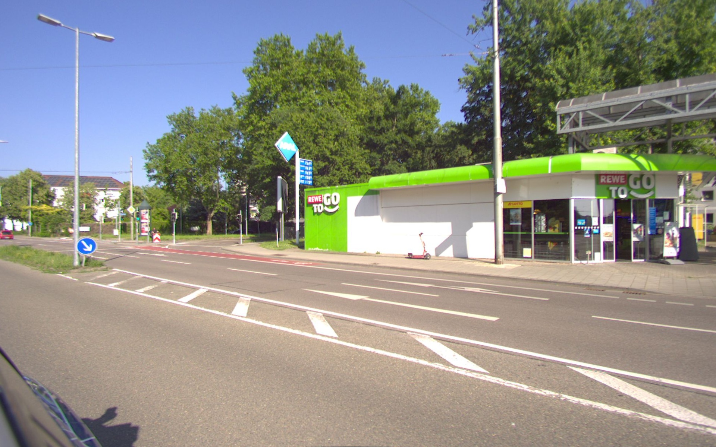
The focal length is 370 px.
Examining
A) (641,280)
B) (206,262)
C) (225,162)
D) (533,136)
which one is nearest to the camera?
(641,280)

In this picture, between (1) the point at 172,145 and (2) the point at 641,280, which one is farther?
(1) the point at 172,145

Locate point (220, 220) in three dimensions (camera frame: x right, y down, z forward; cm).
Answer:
(-2674, -30, 7518)

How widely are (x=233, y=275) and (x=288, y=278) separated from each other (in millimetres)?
2388

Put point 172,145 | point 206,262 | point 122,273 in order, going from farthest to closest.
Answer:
point 172,145 → point 206,262 → point 122,273

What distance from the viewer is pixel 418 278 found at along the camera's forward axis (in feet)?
39.7

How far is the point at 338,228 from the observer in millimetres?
21544

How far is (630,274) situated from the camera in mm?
11589

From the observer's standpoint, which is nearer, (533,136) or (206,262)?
(206,262)

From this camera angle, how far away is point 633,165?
508 inches

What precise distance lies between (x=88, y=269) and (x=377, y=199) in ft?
42.0

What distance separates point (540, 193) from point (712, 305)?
7512mm

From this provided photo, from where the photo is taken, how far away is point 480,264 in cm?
1471

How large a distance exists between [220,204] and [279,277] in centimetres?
4726

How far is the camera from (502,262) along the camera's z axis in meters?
14.5

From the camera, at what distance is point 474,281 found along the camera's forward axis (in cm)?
1148

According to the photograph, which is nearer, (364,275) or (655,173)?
(364,275)

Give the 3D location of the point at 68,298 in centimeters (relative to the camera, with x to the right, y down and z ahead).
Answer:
(-597, 157, 783)

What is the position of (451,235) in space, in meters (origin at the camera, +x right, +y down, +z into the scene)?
(4.60, 0.59, 17.22)

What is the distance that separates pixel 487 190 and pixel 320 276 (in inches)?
340

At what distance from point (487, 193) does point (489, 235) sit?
5.86ft

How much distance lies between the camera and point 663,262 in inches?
542

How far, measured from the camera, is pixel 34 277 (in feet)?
37.8
